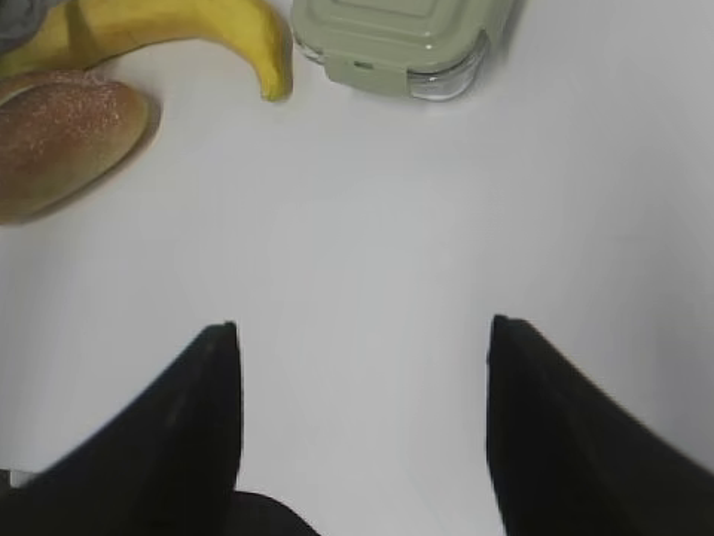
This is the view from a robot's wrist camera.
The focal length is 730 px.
Is the banana at pixel (174,9) on the left or right of the gripper as seen in the photo?
Answer: left
How far does the arm still need to advance before the fingertips are even with the banana at pixel (174,9) in inches?
Answer: 13.2
